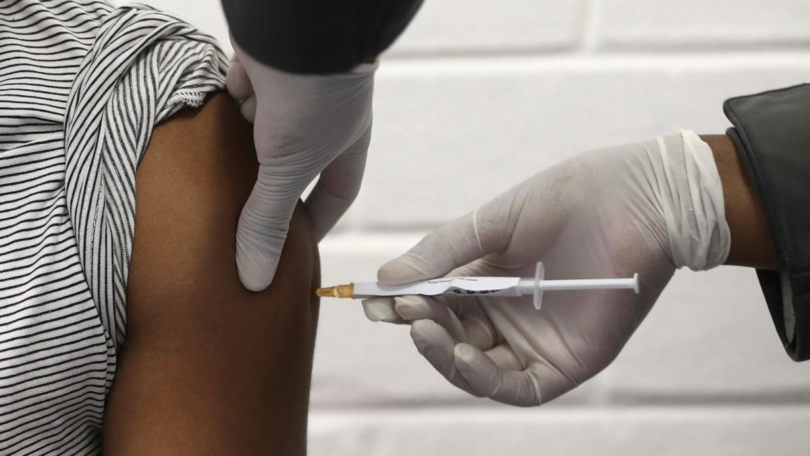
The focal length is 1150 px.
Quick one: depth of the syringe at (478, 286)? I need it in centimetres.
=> 52.2 cm
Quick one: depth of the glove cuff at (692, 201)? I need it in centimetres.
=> 56.6 cm
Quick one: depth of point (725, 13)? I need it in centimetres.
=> 77.5 cm
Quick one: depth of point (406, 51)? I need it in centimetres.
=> 77.9 cm
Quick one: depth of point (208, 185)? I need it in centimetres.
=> 48.8 cm
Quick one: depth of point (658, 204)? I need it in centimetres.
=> 57.4 cm
